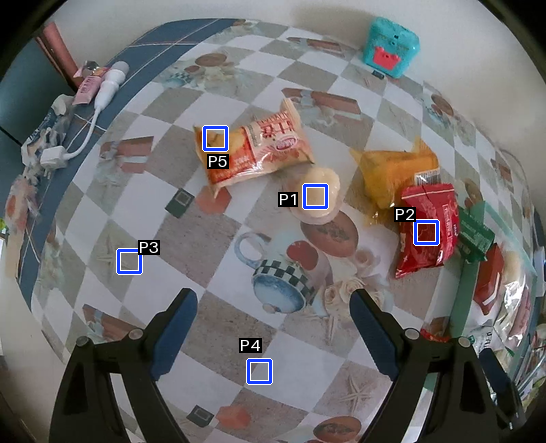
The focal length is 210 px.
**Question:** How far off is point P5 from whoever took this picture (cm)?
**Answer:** 14.3

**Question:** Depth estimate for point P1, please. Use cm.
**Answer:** 14.7

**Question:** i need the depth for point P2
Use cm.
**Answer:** 14.1

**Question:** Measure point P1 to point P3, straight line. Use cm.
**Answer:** 17.4

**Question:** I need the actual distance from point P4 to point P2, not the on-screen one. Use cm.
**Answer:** 18.1

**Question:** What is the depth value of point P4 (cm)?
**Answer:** 14.6

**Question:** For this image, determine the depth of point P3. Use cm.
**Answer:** 16.2

